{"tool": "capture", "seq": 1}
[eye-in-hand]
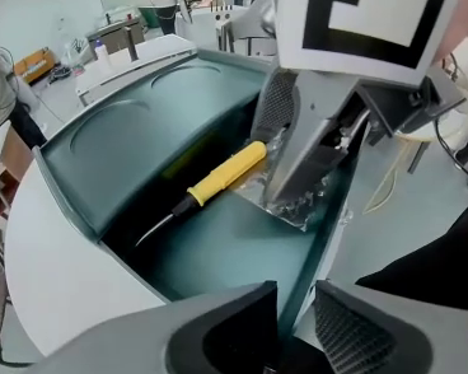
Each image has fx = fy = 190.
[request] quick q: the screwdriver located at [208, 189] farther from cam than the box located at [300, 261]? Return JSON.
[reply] {"value": true}
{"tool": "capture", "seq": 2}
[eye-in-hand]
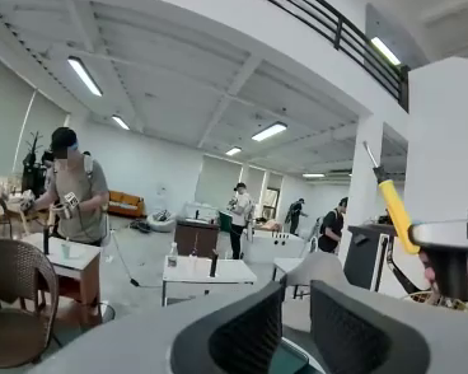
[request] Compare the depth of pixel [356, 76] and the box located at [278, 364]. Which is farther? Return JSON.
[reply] {"value": "pixel [356, 76]"}
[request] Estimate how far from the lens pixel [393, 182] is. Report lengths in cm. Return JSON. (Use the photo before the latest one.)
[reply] {"value_cm": 91.8}
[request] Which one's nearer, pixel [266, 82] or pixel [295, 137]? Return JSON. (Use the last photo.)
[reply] {"value": "pixel [266, 82]"}
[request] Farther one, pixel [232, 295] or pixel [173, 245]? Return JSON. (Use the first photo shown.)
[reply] {"value": "pixel [173, 245]"}
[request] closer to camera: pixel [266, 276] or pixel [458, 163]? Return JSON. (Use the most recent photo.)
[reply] {"value": "pixel [458, 163]"}
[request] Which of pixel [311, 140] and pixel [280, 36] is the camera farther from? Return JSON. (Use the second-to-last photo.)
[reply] {"value": "pixel [311, 140]"}
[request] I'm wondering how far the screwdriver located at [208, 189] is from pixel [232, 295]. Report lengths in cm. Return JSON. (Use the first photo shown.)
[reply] {"value_cm": 10.2}
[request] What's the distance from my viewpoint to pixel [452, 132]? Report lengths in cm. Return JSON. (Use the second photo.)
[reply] {"value_cm": 138.8}
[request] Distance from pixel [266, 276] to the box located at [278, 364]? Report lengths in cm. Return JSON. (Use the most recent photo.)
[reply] {"value_cm": 321.6}
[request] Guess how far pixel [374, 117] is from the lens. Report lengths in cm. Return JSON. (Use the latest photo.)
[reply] {"value_cm": 180.6}
